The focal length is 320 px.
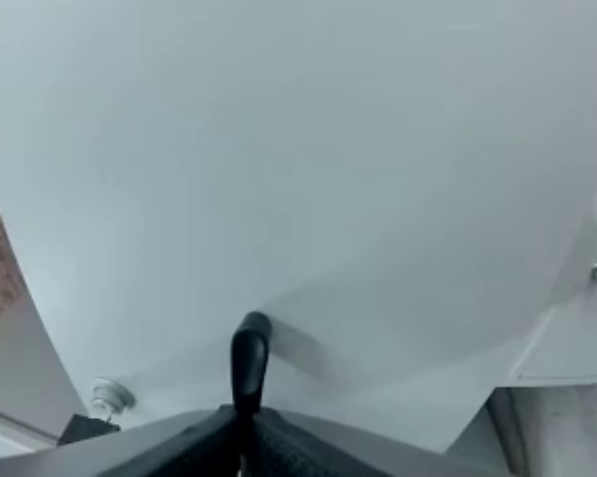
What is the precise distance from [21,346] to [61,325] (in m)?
0.918

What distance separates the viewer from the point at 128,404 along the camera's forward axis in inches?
4.70

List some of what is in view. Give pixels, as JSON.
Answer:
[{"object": "handle", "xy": [248, 352]}]

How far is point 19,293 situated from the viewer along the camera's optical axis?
1.023 metres

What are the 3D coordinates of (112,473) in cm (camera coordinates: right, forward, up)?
(-4.0, 5.1, -5.2)

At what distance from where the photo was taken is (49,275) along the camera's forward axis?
0.104 metres

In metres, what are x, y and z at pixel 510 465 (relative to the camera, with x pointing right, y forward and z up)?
(0.502, 0.564, -0.501)

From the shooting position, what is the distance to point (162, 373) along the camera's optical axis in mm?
115

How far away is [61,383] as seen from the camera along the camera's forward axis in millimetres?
593

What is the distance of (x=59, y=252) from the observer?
0.334 ft

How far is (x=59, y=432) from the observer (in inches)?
19.05

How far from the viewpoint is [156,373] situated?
115 mm
